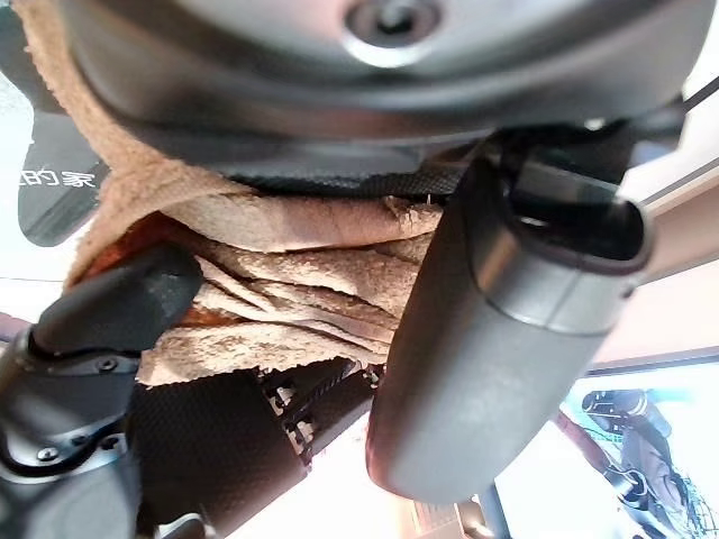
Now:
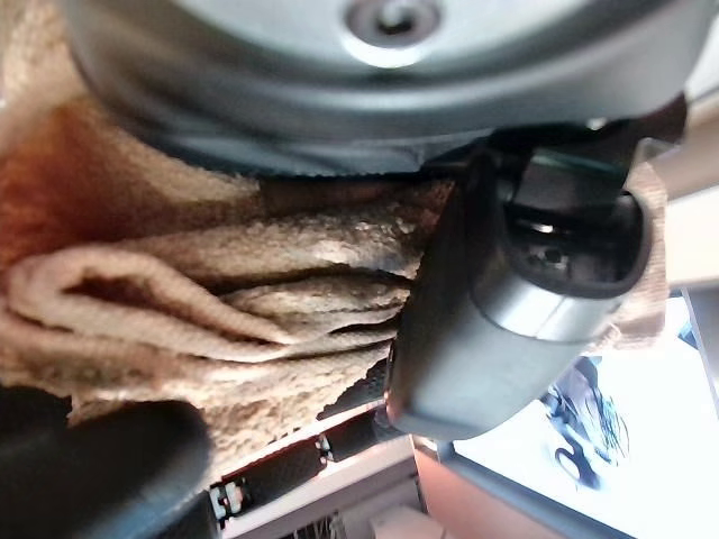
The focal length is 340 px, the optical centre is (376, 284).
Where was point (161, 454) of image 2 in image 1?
on the gripper
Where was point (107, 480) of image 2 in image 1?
on the gripper
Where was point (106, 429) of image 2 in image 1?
on the gripper
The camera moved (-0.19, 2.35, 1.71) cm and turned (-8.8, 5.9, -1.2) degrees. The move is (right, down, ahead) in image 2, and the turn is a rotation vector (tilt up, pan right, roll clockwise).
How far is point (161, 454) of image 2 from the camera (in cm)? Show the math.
Same point in image 1: it moves with the camera, so can't triangulate
Depth by eye: about 6.8 cm
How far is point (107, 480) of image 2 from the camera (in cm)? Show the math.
Same point in image 1: it moves with the camera, so can't triangulate
Depth by eye: about 6.0 cm
